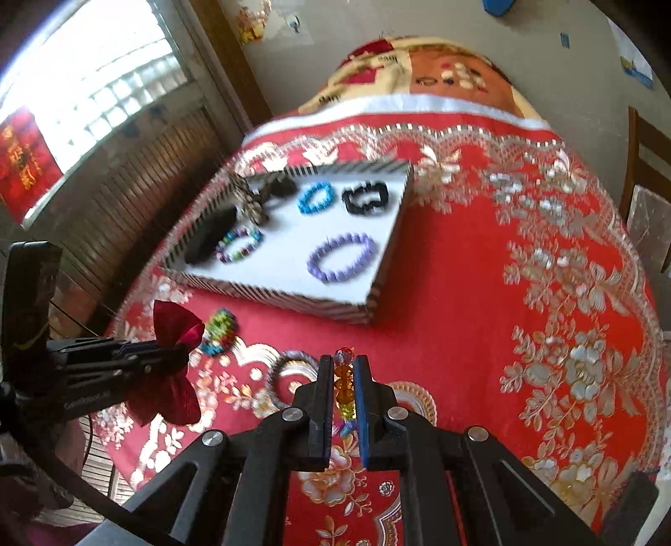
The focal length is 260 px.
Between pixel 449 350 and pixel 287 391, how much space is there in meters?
0.139

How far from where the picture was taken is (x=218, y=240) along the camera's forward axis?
0.359 m

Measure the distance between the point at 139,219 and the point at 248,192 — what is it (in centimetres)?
38.1

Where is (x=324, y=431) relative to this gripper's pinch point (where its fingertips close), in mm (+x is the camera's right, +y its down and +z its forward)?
(-5, 3, -59)

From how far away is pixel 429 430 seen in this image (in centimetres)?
6.6

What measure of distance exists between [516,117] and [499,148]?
128mm

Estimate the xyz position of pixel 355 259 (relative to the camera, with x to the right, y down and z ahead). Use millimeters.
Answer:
(18, -40, 269)

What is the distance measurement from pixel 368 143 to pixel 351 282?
0.292m

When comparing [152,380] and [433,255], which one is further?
[433,255]

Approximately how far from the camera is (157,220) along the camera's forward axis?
1.820 feet

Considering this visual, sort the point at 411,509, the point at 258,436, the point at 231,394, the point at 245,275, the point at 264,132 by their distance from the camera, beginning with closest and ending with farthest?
the point at 411,509 → the point at 258,436 → the point at 231,394 → the point at 245,275 → the point at 264,132

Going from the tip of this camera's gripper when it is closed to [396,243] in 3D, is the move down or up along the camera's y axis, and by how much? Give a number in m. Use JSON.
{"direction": "up", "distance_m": 0.094}

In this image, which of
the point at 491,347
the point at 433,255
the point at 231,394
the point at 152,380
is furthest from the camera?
the point at 433,255

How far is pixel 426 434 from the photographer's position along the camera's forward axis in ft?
0.208

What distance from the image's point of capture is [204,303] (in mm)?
306

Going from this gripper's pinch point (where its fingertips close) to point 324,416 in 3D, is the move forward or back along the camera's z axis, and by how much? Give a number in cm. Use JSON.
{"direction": "back", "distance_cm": 5.3}

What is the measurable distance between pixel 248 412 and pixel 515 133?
56.0cm

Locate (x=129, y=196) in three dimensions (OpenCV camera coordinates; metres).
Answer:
(-0.523, -0.255, 0.456)

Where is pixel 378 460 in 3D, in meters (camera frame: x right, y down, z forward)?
(0.011, 0.045, 0.061)

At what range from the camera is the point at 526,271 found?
207 mm

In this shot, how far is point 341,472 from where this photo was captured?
0.161m

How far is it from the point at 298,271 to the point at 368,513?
9.55 inches

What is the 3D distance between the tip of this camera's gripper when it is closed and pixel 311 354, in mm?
100

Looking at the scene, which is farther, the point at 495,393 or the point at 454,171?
the point at 454,171

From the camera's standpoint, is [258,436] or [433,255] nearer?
[258,436]

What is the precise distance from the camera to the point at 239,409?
0.212m

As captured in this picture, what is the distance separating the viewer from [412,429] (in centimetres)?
6.7
